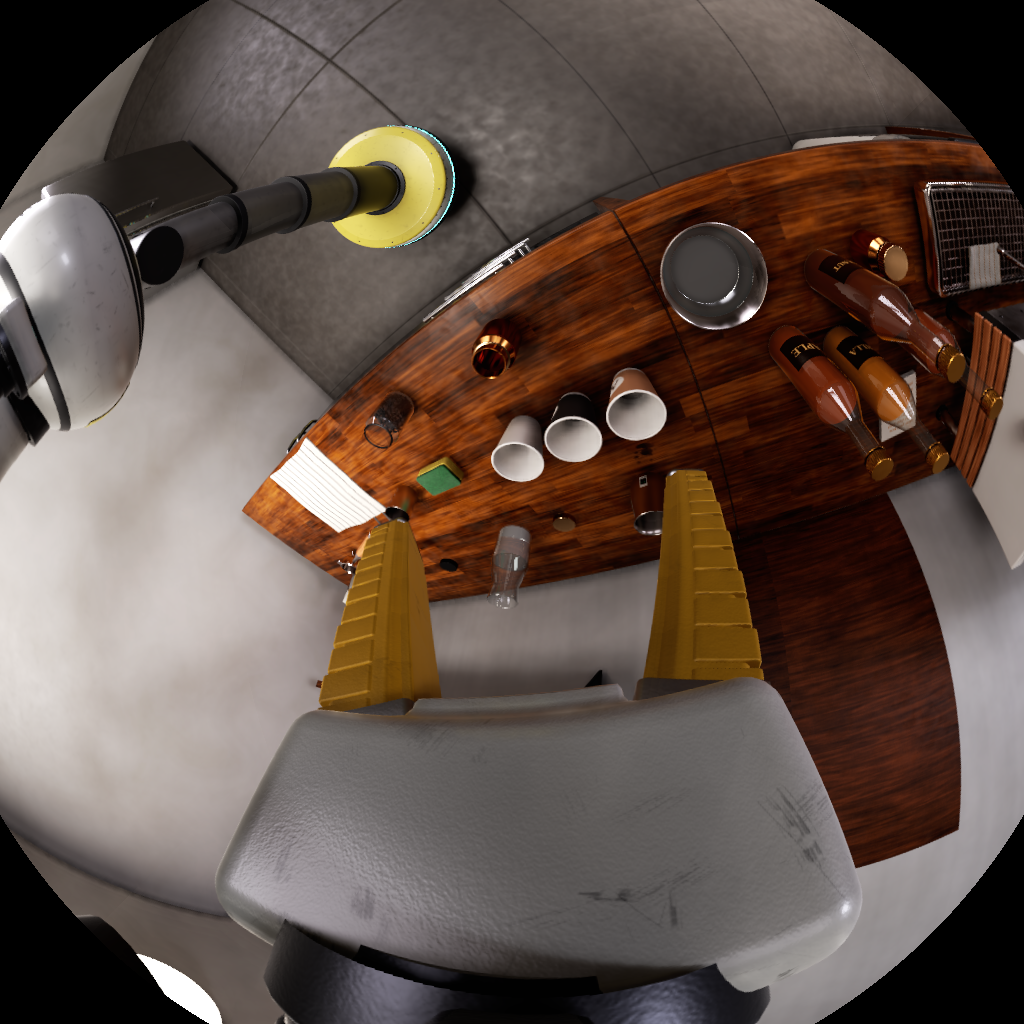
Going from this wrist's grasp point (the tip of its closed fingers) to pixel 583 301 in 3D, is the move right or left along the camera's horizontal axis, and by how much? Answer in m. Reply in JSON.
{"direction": "right", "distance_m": 0.095}

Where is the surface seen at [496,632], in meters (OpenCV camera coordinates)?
(-0.051, 0.400, 1.143)

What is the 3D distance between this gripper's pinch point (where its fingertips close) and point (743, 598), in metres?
0.109

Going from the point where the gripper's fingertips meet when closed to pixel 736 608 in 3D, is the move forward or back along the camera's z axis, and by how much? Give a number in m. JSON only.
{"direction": "back", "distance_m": 0.102}

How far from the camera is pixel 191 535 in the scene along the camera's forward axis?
1.038 metres

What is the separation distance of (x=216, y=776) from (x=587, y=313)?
1873 millimetres

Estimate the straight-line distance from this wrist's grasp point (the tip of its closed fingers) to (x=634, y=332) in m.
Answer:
0.465

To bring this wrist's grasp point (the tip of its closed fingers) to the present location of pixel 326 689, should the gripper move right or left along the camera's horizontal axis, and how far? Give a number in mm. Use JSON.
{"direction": "left", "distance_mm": 56}

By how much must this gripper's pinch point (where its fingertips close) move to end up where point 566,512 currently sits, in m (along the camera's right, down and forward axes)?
(0.119, -0.003, 0.687)

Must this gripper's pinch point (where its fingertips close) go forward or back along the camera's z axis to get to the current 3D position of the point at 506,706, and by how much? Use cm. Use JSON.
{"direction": "back", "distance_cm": 11.5}

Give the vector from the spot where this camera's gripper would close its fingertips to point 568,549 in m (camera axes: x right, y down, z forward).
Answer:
(0.143, 0.099, 0.808)

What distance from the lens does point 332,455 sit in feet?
2.711

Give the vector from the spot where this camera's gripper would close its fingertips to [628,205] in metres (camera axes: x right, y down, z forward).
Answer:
(0.143, -0.413, 0.170)

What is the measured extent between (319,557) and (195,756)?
3.387 feet

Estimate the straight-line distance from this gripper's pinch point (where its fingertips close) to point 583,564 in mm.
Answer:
891

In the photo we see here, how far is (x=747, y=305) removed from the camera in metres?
0.370

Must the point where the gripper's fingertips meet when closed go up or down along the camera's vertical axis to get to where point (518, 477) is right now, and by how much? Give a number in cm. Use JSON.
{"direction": "up", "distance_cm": 6.7}

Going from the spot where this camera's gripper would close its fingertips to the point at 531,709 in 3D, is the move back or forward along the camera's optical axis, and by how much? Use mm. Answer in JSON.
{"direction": "back", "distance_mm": 117}

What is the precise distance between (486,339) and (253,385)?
5.293 feet

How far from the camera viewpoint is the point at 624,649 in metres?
0.849
